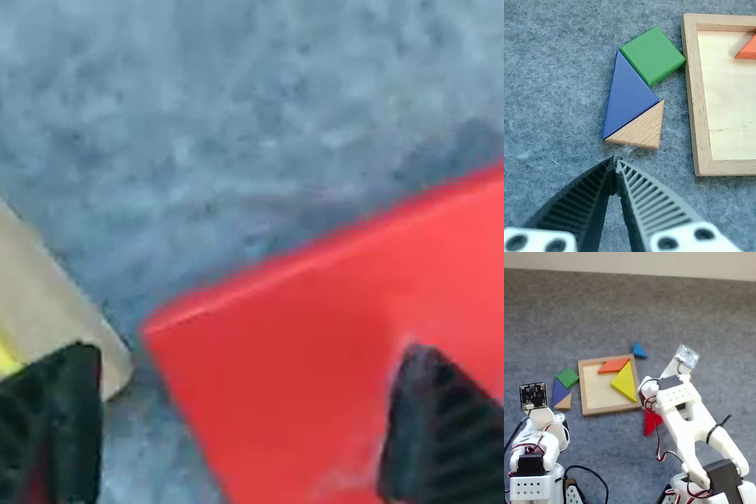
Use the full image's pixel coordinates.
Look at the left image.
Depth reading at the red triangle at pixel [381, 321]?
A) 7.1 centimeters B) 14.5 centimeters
B) 14.5 centimeters
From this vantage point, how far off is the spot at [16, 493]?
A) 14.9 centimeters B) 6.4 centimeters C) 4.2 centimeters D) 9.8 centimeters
D) 9.8 centimeters
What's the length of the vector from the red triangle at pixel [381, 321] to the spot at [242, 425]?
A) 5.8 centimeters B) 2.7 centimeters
B) 2.7 centimeters
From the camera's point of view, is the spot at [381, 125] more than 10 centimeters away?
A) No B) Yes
B) Yes
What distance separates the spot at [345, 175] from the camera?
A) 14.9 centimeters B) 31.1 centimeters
A) 14.9 centimeters
